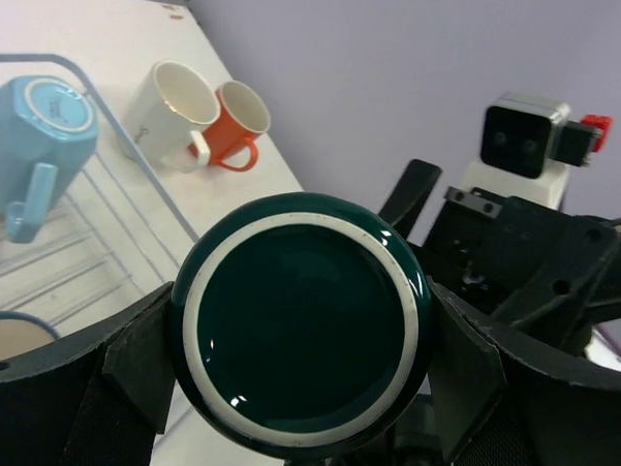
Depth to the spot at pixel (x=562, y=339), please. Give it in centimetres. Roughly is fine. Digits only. 20
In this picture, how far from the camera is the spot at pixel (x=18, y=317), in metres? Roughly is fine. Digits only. 0.27
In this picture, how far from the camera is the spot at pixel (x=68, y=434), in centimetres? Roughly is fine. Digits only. 8
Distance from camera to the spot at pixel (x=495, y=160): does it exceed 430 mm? no
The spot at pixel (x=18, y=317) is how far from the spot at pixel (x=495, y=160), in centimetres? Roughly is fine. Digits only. 33
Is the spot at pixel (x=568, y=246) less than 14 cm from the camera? no
